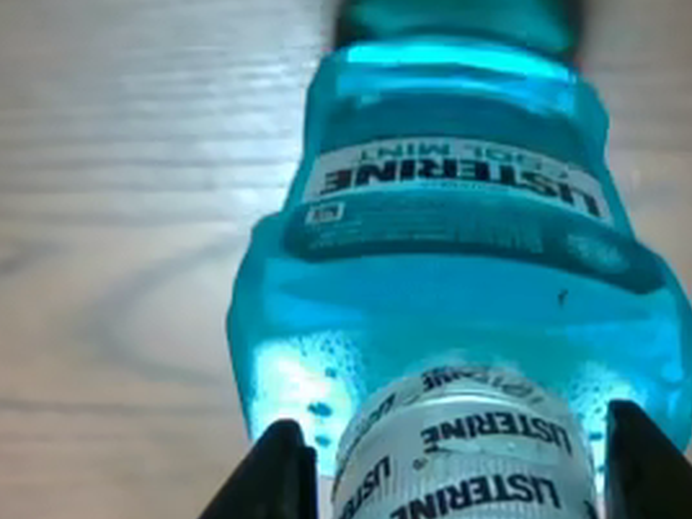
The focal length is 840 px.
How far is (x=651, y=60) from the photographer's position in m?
0.23

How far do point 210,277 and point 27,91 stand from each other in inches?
3.21

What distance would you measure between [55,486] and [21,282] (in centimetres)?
10.4

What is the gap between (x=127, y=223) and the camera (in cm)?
27.7

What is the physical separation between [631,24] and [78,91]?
0.527 feet

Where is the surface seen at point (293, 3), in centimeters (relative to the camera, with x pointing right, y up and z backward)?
(-1.4, 7.1, -22.9)

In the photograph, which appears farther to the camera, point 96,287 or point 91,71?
point 96,287

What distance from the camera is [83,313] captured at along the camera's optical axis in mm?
301

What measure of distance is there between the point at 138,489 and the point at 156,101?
175 millimetres

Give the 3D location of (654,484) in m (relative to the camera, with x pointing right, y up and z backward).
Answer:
(0.028, -0.020, -0.075)

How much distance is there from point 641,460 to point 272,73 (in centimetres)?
18.5

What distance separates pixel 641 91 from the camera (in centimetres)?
23.5

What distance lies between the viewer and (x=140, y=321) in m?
0.30

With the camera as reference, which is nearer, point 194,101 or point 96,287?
point 194,101

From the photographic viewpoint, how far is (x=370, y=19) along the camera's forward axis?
229mm

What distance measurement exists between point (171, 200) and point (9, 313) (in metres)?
0.08

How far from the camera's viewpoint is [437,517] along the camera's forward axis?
0.07 meters

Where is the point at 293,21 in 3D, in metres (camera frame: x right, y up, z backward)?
(-0.014, 0.066, -0.232)

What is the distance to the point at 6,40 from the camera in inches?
9.54

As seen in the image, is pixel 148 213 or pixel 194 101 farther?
pixel 148 213

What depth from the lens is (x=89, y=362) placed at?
1.035 feet
